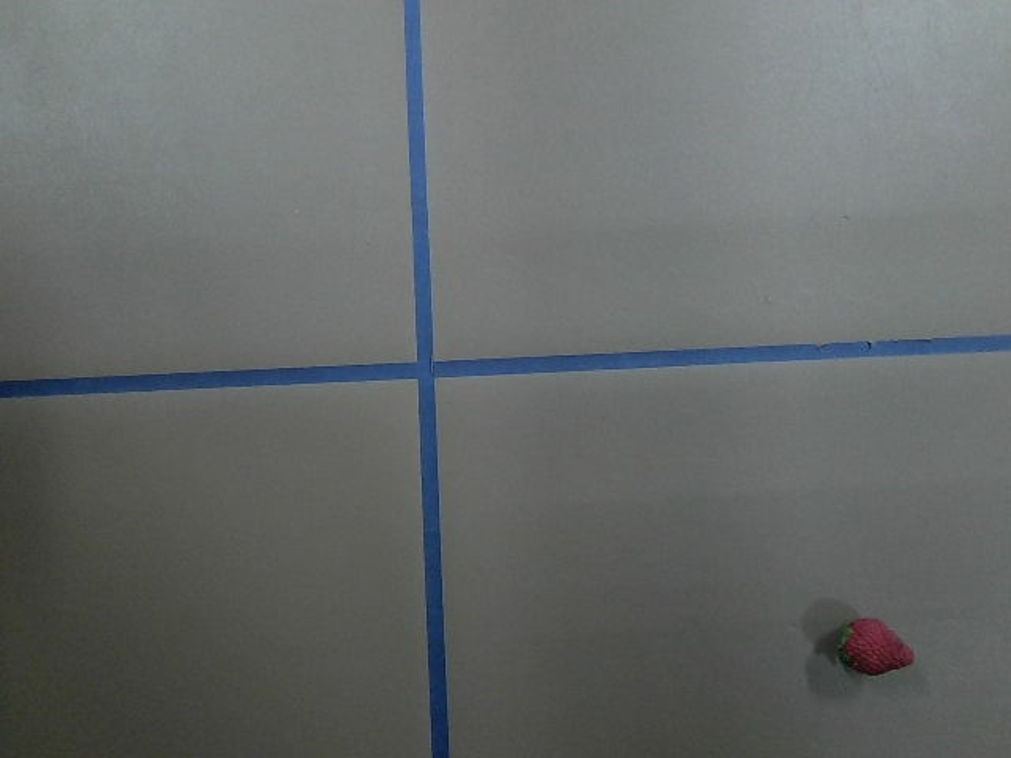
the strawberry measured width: 3.7 cm
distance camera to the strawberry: 39.5 cm
